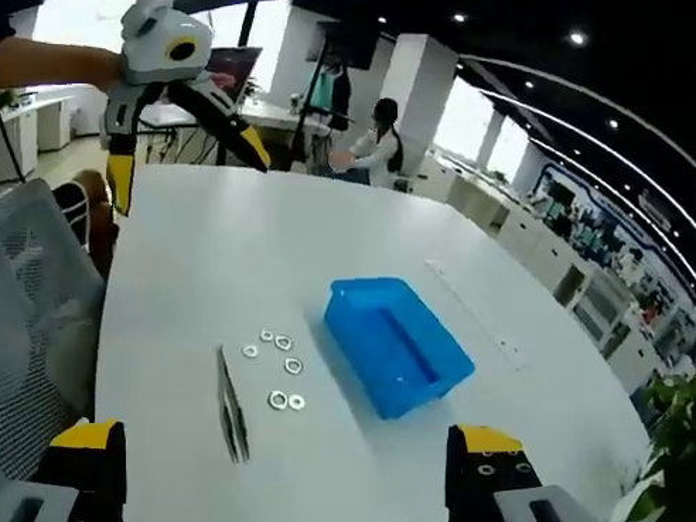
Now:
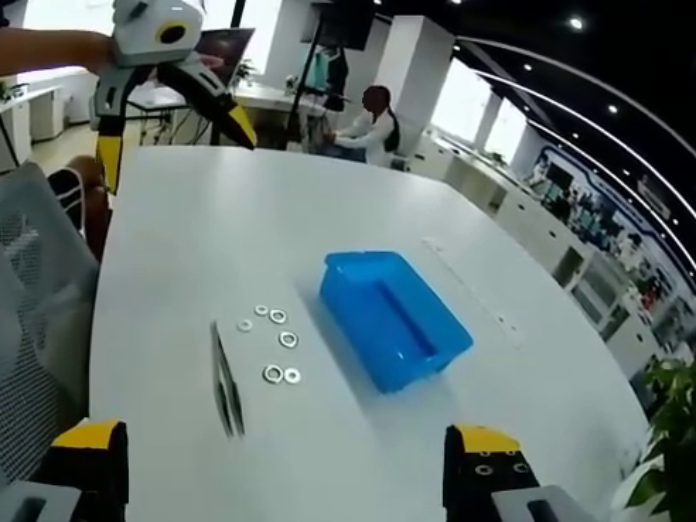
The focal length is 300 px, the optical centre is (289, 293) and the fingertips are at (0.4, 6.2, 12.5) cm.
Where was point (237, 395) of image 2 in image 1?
[243, 420]
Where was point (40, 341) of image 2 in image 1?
[43, 357]
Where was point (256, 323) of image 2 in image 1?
[262, 349]
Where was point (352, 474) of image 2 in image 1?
[353, 499]
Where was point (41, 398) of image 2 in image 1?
[48, 415]
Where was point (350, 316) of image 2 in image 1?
[354, 342]
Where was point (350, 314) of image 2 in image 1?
[354, 341]
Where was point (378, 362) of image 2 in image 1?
[381, 389]
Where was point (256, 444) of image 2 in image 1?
[260, 468]
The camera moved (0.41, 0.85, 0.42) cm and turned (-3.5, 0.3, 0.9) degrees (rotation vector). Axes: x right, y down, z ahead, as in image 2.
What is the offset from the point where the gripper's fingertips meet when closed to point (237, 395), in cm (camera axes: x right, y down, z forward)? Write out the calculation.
Same point in image 1: (243, 420)
Lens distortion: small
Without the rotation = (243, 420) rotated by (3.5, -0.3, -0.9) degrees = (244, 400)
Parallax in x = 244 - 237 = 7 px, too small to triangulate
Estimated depth ≈ 24.9 cm
Right of the camera ≈ -4.5 cm
Down from the camera ≈ 8.9 cm
From the fingertips = (right, down, depth) - fingertips = (-4.5, 8.9, 24.9) - (0.4, 6.2, 12.5) = (-4.9, 2.7, 12.4) cm
Is that point where the fingertips would close? no
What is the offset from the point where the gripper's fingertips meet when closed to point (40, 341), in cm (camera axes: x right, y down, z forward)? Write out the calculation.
Same point in image 1: (43, 357)
Lens distortion: too large to triangulate
Estimated depth ≈ 20.4 cm
Right of the camera ≈ -23.1 cm
Down from the camera ≈ 4.4 cm
From the fingertips = (right, down, depth) - fingertips = (-23.1, 4.4, 20.4) - (0.4, 6.2, 12.5) = (-23.5, -1.8, 7.9) cm
Is that point where the fingertips would close? no
